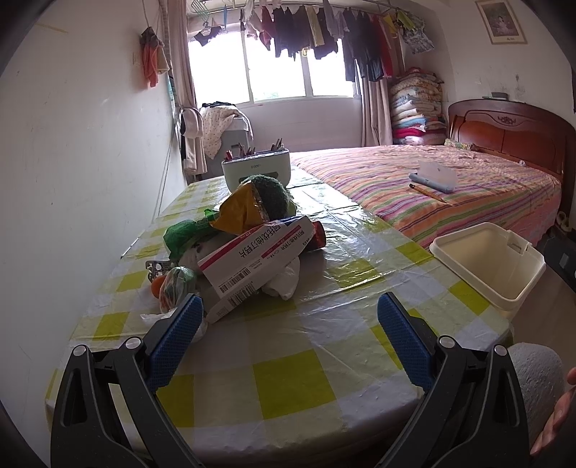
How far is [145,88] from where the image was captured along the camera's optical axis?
2.885ft

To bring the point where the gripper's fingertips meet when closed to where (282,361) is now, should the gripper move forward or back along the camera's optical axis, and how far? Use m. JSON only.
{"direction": "forward", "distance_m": 0.040}

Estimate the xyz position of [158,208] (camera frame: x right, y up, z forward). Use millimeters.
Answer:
(-715, 153, 1059)

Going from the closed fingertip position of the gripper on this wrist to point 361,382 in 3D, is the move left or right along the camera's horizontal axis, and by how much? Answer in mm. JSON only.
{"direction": "right", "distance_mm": 57}

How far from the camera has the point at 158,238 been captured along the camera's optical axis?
18.24 inches

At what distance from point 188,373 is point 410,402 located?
189 millimetres

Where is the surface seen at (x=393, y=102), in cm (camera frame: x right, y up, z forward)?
(141.8, 182.2, 238.1)

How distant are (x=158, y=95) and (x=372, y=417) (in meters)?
1.726

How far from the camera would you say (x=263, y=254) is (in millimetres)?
241

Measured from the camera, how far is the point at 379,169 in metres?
0.785

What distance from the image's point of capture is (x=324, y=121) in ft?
8.702

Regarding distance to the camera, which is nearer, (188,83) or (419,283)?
(419,283)

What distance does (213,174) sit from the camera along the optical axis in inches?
82.34

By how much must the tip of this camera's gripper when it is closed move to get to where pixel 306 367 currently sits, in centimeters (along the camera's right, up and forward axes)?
(1.4, -7.5, 3.2)

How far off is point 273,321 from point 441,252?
0.782 feet

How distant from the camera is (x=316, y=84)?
247.8 cm

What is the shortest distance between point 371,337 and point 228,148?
2225mm

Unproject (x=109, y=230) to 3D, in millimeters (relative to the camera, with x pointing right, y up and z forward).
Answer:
(-634, 22, 594)

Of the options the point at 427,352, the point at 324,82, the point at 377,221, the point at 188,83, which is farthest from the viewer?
the point at 324,82

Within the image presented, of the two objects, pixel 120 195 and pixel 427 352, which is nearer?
pixel 427 352

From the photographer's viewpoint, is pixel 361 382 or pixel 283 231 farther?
pixel 283 231

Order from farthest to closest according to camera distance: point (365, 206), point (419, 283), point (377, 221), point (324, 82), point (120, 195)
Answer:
point (324, 82), point (120, 195), point (365, 206), point (377, 221), point (419, 283)

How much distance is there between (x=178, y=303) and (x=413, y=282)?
0.862 ft

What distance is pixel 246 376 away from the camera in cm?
15.9

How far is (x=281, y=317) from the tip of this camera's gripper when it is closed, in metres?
0.103

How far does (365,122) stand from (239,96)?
1.702 meters

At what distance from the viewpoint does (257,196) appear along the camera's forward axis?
27.6 centimetres
